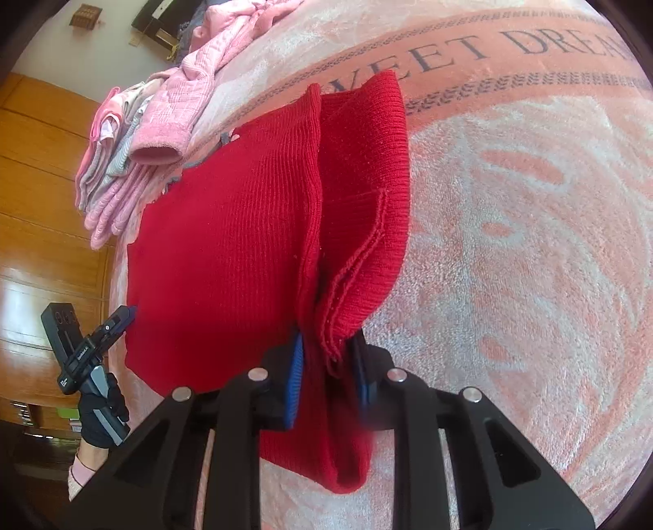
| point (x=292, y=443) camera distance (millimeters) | 119 |
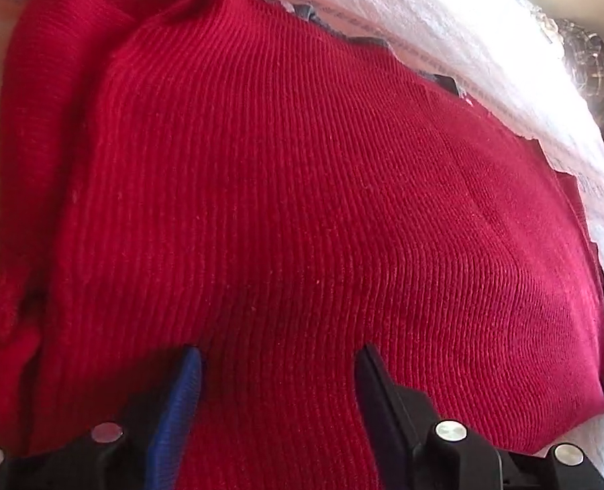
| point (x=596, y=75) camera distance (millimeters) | 1848 |
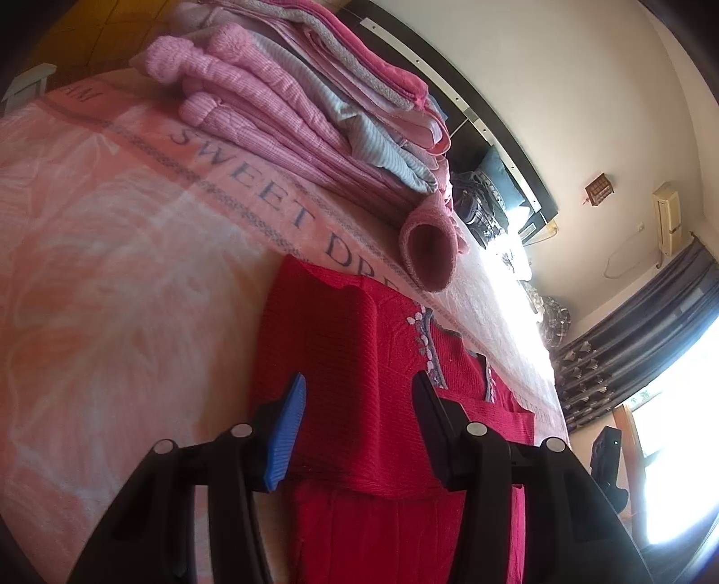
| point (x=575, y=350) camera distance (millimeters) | 2215 |
